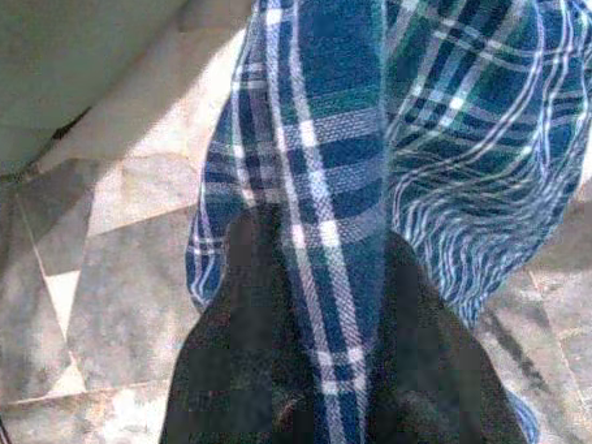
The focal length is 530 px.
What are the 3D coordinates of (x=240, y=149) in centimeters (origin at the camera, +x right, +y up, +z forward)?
(-1.2, 1.5, 10.8)

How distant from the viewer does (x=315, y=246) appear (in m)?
0.066

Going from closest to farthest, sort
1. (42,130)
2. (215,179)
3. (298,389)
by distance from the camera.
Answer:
(298,389) → (215,179) → (42,130)

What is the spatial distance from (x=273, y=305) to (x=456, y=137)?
84mm

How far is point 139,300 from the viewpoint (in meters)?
0.954

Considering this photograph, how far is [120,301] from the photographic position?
971mm

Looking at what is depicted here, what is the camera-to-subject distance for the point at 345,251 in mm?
66

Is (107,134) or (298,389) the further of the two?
(107,134)

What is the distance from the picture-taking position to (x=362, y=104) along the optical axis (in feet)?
0.217

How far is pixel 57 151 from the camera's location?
1.028m

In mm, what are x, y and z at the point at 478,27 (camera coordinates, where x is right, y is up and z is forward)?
(40, 43, 117)

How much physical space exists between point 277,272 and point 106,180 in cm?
98.2

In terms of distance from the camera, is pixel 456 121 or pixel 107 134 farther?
pixel 107 134

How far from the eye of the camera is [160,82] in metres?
0.936

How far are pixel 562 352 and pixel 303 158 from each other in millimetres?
727

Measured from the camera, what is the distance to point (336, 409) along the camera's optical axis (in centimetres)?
6.4

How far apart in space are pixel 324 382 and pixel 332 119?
1.27 inches
